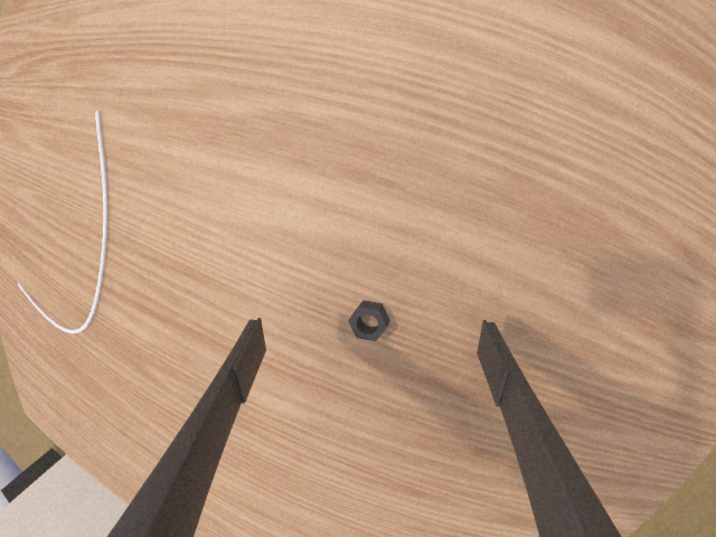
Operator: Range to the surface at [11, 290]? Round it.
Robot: 28 cm
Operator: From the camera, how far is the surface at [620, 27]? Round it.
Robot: 11 cm
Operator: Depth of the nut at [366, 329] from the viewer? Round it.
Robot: 17 cm
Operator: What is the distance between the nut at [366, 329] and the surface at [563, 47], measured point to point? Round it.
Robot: 16 cm
